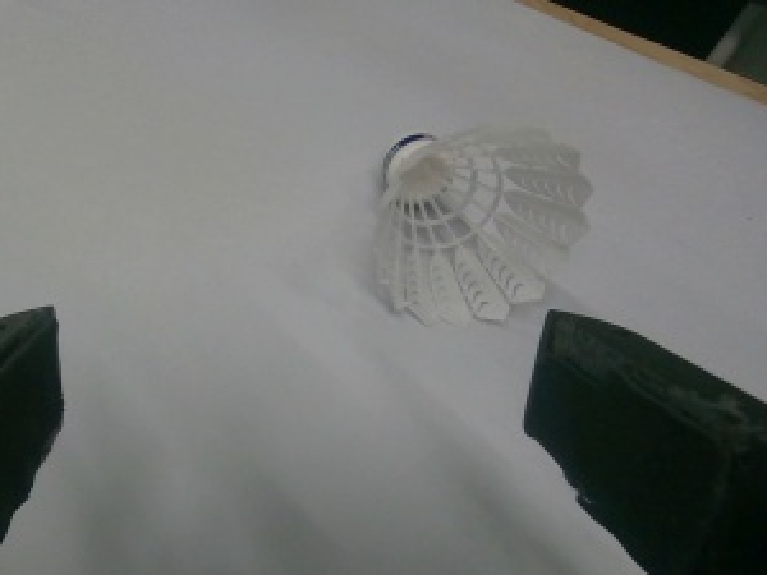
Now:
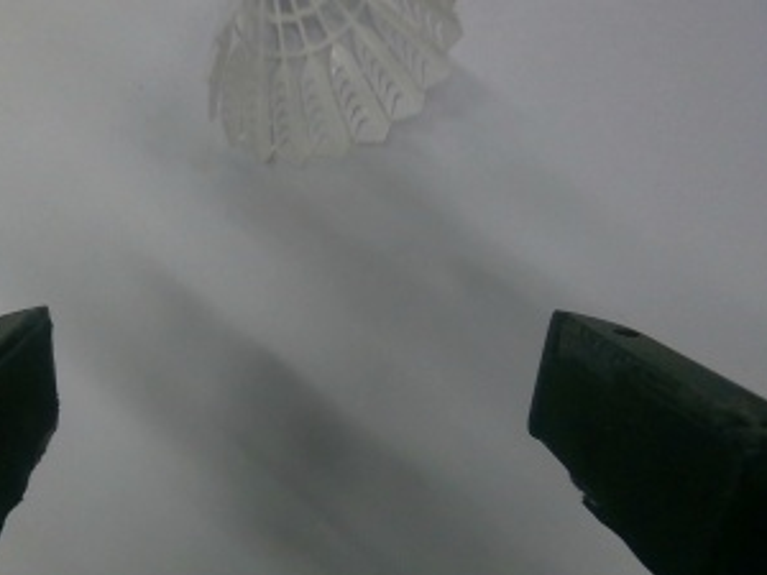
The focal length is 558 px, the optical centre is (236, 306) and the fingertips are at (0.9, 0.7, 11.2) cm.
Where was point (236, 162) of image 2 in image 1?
[370, 307]
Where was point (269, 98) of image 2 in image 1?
[403, 269]
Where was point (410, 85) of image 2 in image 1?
[531, 277]
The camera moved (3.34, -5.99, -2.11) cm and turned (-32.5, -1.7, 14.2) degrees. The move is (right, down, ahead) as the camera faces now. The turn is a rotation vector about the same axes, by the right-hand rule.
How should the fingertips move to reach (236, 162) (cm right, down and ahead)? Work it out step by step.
Match in image 1: (370, 307)
Lens distortion: small
Without the rotation = (370, 307) rotated by (32.5, 1.7, -14.2) degrees = (367, -93)
Shift in y = -93 − 162 = -255 px
Pixels from centre = -93 − 306 = -399 px
Depth = (focal length × move down − pixels from centre × move ahead) ÷ shift = (558 × (-5.99) − (-399) × (-2.11)) ÷ (-255) = (-3342.42 − 841.89) ÷ (-255) = -4184.31 ÷ (-255) = 16.4 cm
Right of the camera = (x − centre x) × depth ÷ focal length = (236 − 236) × 16.4 ÷ 558 = 0.0 cm
Down from the camera = (y − centre y) × depth ÷ focal length = (162 − 306) × 16.4 ÷ 558 = -4.2 cm
From the fingertips = (right, down, depth) − fingertips = (0.0, -4.2, 16.4) − (0.9, 0.7, 11.2) = (-0.9, -4.9, 5.2) cm
Between the fingers? no
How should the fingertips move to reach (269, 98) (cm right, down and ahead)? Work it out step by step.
Match in image 1: (403, 269)
Lens distortion: small
Without the rotation = (403, 269) rotated by (32.5, 1.7, -14.2) degrees = (403, -163)
Shift in y = -163 − 98 = -261 px
Pixels from centre = -163 − 306 = -469 px
Depth = (focal length × move down − pixels from centre × move ahead) ÷ shift = (558 × (-5.99) − (-469) × (-2.11)) ÷ (-261) = (-3342.42 − 989.59) ÷ (-261) = -4332.01 ÷ (-261) = 16.6 cm
Right of the camera = (x − centre x) × depth ÷ focal length = (269 − 236) × 16.6 ÷ 558 = 1.0 cm
Down from the camera = (y − centre y) × depth ÷ focal length = (98 − 306) × 16.6 ÷ 558 = -6.2 cm
From the fingertips = (right, down, depth) − fingertips = (1.0, -6.2, 16.6) − (0.9, 0.7, 11.2) = (0.1, -6.9, 5.4) cm
Between the fingers? no
